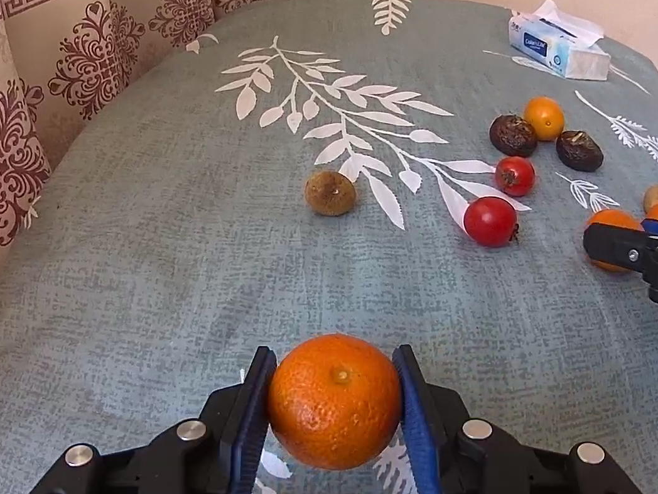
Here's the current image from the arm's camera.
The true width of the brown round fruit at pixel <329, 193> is 0.028 m.
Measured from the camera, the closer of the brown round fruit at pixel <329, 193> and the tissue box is the brown round fruit.
